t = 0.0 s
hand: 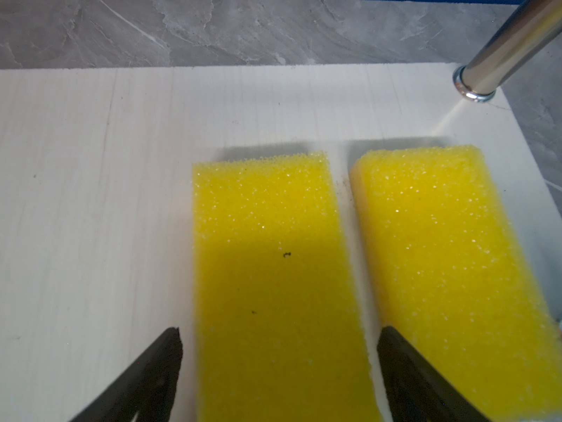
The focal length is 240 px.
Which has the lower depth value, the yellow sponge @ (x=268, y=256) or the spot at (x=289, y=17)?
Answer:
The yellow sponge @ (x=268, y=256), I think.
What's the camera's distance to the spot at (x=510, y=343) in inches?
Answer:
3.9 inches or so.
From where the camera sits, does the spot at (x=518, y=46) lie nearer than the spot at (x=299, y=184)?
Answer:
no
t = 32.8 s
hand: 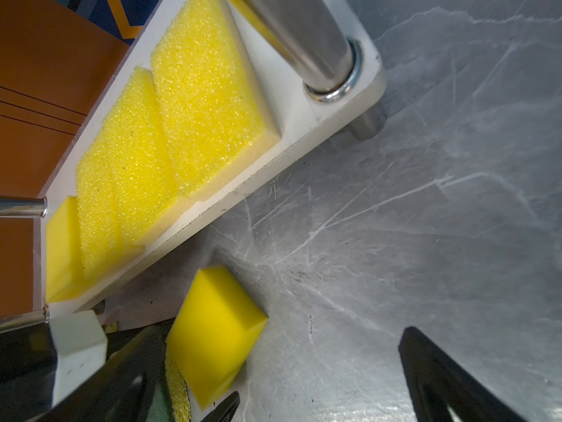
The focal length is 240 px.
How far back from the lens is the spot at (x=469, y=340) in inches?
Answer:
Around 5.1 inches.
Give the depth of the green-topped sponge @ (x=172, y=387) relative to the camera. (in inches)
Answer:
9.8 inches.
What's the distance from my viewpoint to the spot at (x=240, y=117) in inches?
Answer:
It's 4.7 inches away.
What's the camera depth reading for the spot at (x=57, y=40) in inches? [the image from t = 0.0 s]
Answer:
It's 9.4 inches away.
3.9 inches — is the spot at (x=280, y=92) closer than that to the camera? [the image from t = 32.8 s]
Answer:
no
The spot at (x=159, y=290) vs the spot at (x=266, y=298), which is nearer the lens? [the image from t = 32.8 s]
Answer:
The spot at (x=266, y=298) is the nearer one.
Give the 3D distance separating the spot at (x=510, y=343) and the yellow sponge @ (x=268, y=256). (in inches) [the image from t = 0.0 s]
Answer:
About 4.2 inches apart.
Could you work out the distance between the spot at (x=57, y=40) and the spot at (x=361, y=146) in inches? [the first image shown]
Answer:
Best guess: 12.5 inches.
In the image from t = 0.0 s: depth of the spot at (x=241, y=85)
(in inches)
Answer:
Roughly 6.1 inches.
